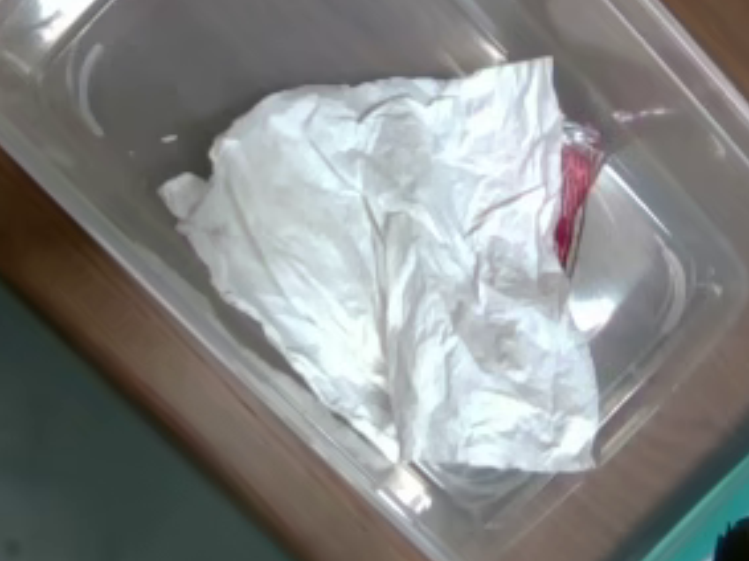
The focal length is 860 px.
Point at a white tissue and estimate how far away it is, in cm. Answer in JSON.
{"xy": [371, 215], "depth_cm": 33.8}
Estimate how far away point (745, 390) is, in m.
0.413
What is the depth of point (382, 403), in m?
0.344
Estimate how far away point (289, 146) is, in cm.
32.6
